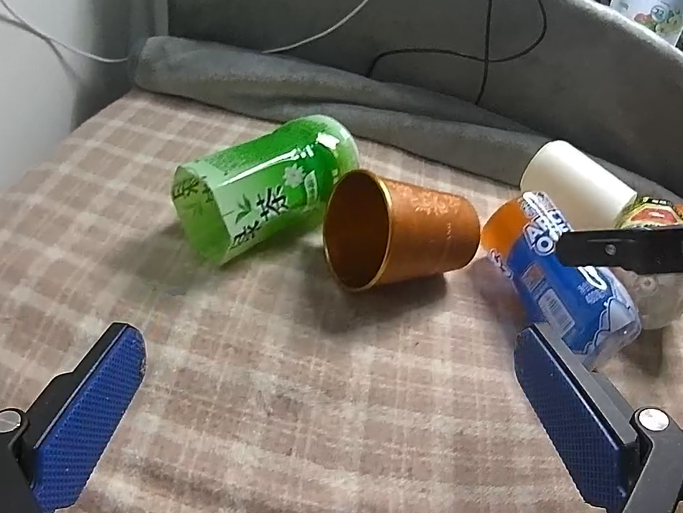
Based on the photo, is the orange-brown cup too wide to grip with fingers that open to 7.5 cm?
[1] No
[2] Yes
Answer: 1
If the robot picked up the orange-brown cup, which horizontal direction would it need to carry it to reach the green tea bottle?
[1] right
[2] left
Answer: 2
